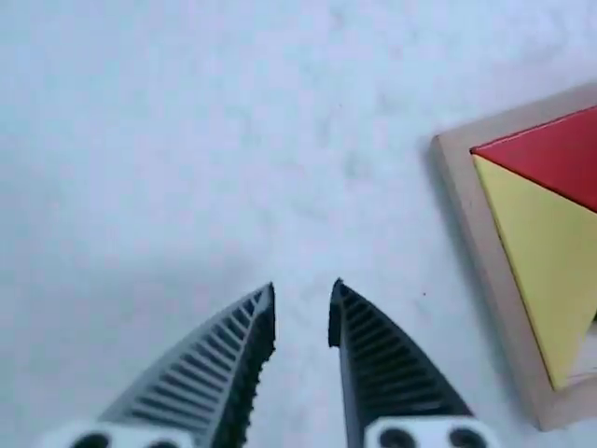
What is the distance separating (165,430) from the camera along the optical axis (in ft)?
0.256

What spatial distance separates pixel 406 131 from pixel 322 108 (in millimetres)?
33

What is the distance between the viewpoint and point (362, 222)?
0.163 m

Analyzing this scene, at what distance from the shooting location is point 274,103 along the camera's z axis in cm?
16.4

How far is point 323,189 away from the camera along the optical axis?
0.163 m

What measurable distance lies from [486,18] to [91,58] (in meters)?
0.153

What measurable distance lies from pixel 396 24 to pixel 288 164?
68 millimetres

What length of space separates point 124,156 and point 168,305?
6.0 centimetres

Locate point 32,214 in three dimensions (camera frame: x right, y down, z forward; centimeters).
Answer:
(-9.9, -0.2, 16.5)

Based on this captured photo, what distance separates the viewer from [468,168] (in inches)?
6.24

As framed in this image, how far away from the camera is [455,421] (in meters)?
0.081

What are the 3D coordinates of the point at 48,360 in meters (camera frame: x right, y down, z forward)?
(-0.093, 0.055, 0.164)

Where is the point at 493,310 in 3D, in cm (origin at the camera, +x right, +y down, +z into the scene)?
(7.6, 3.4, 15.9)

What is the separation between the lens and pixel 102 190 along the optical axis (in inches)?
6.49

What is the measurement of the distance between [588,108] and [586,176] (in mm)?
26

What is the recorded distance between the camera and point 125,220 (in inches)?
6.47

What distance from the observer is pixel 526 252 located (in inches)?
6.18

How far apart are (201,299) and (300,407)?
0.056 m
